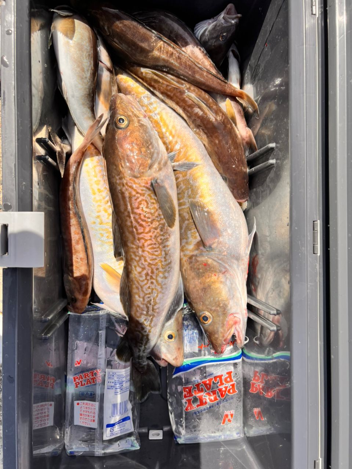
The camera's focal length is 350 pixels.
How do the blue plastic wrapper at column 98, row 390 and the large mottled cod at column 142, row 232 compare, which is closer to the camera? the large mottled cod
How do pixel column 297, row 112 and the silver fish at column 76, row 66 compare, which is closer to the camera? pixel column 297, row 112
How far from the camera would you say the yellow-striped fish at column 203, row 225 is in inches? Write numbers in words. twenty inches
Estimate depth: pixel column 204, row 110. Report lengths in inches. Write numbers in words. twenty-one inches
Work out how far pixel column 147, row 37 is from the camera's viewpoint. Report lengths in inches. Write numbers in words. twenty-one inches
What's the camera's distance to pixel column 110, row 151 in inches? Write numbers in words. nineteen inches
What's the spatial distance between the yellow-striped fish at column 203, row 225 and the silver fish at column 76, row 66 in inches? Write numbers in words. twelve inches
